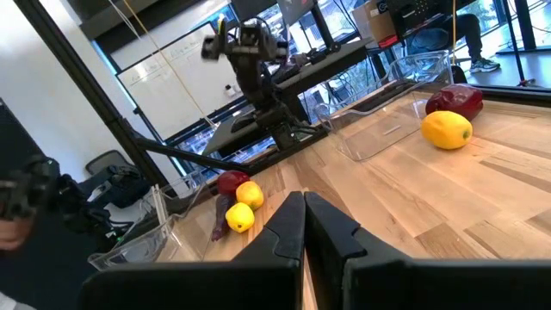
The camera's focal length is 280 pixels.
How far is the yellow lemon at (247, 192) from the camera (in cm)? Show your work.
True size ≈ 6.4 cm
Endpoints: (240, 185), (261, 206)
Apparent size = √((261 - 240)² + (206 - 185)²) = 30 px
Distance from the camera = focal length · true size / apparent size = 280 · 6.4 / 30 = 59.7 cm
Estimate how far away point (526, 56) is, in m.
2.468
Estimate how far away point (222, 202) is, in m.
0.639
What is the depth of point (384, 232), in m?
0.344
